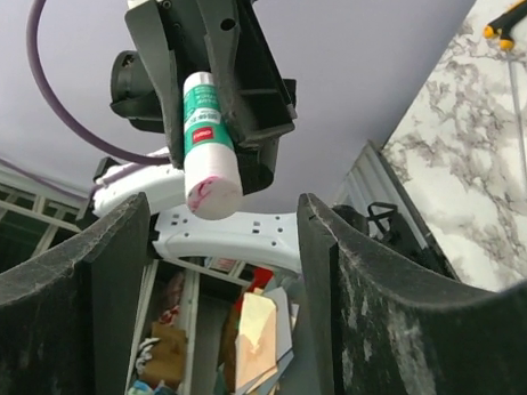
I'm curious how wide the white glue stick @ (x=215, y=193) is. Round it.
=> 2 cm
